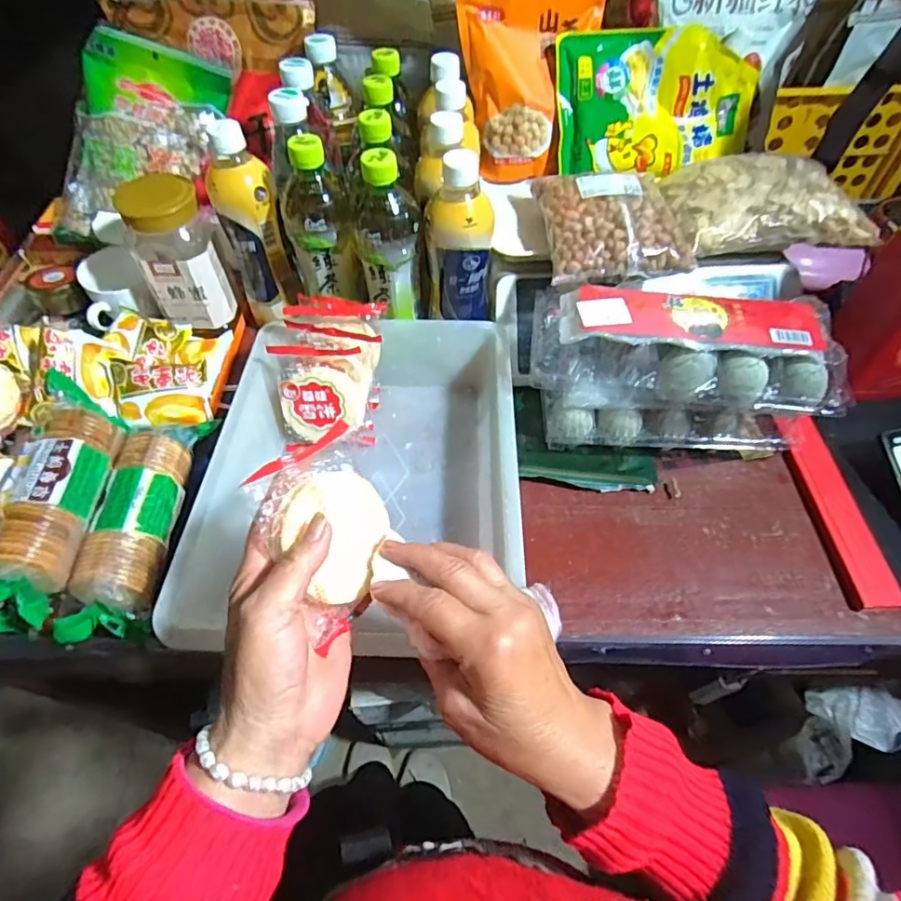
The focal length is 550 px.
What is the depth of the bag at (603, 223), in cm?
52.6
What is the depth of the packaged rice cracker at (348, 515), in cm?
31.1
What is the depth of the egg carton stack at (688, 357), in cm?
49.6
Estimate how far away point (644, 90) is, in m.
0.564
